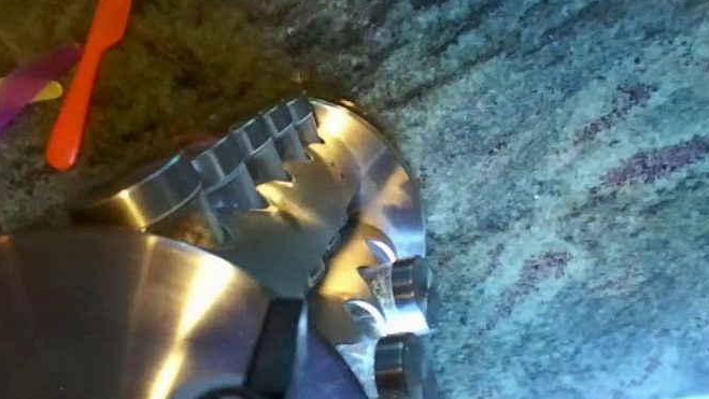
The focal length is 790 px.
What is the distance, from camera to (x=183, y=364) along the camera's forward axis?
0.230 m

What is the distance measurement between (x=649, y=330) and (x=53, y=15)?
0.476 meters

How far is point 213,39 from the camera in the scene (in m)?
0.550

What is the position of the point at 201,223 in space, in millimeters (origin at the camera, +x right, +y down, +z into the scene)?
(-51, 8, 267)

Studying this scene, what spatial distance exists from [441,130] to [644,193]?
0.145m

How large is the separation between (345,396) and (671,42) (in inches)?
15.10

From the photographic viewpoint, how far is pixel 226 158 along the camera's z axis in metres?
0.315

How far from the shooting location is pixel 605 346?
0.568 metres

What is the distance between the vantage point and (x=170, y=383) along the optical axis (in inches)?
9.05

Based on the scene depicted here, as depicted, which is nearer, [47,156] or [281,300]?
[281,300]

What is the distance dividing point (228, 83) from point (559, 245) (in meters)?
0.258

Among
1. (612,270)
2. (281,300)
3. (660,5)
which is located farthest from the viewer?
(612,270)

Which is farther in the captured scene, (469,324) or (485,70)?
(469,324)

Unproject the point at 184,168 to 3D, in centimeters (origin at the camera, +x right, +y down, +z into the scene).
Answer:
(-6.0, -1.1, 28.0)

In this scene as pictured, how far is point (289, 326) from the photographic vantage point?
14.1cm

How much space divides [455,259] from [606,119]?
0.461 feet

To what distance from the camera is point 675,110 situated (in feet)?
1.715

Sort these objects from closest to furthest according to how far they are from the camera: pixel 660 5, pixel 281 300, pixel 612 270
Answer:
1. pixel 281 300
2. pixel 660 5
3. pixel 612 270

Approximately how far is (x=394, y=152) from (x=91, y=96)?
0.723 ft

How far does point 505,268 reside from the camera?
0.562 metres

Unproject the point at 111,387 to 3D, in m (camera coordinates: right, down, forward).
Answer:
(-0.071, 0.056, 0.230)

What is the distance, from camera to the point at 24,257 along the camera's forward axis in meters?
0.239

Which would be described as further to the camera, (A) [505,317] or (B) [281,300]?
(A) [505,317]
